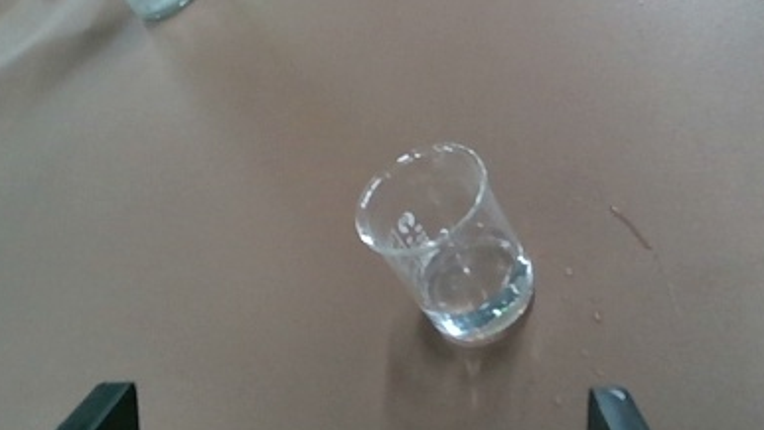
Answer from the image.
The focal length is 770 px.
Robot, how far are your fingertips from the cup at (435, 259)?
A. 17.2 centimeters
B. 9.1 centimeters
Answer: B
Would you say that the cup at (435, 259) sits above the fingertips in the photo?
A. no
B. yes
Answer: B
